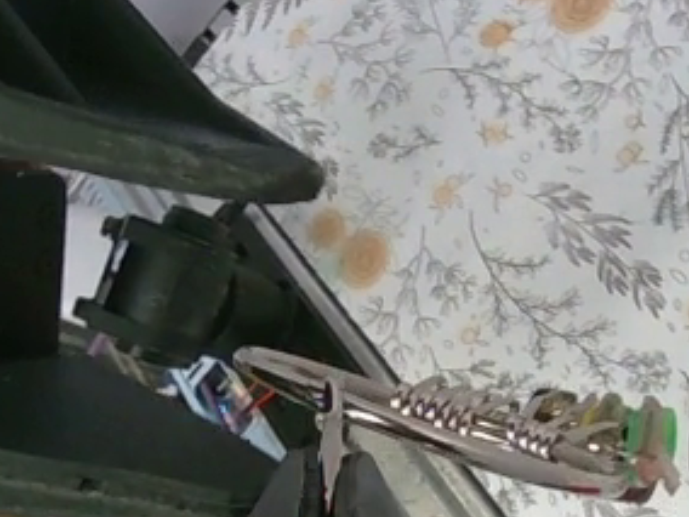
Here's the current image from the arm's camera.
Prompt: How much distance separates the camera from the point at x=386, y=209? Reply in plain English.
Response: From where the picture was taken, the point at x=386, y=209 is about 0.616 m away.

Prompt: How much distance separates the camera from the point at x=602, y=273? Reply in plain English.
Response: From where the picture was taken, the point at x=602, y=273 is about 0.518 m away.

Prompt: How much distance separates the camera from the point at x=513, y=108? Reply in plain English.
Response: From where the picture was taken, the point at x=513, y=108 is about 0.583 m away.

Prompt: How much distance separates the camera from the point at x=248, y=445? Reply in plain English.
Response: From where the picture was taken, the point at x=248, y=445 is about 0.163 m away.

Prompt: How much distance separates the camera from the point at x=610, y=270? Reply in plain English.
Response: From where the picture was taken, the point at x=610, y=270 is about 0.517 m away.

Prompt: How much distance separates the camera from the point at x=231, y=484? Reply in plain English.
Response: From where the picture was taken, the point at x=231, y=484 is about 0.148 m away.

